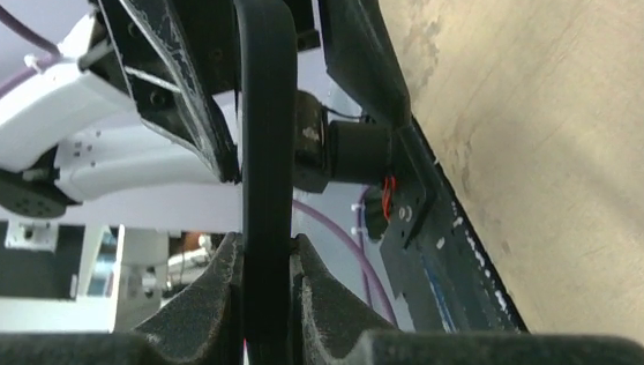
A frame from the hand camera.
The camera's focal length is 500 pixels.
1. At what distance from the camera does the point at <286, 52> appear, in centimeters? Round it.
10 cm
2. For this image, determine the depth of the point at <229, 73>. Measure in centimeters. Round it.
22 cm
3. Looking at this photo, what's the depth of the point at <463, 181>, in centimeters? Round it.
39 cm
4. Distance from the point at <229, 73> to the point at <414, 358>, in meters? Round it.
0.21 m
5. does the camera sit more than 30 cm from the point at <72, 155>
yes
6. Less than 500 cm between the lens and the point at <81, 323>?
yes
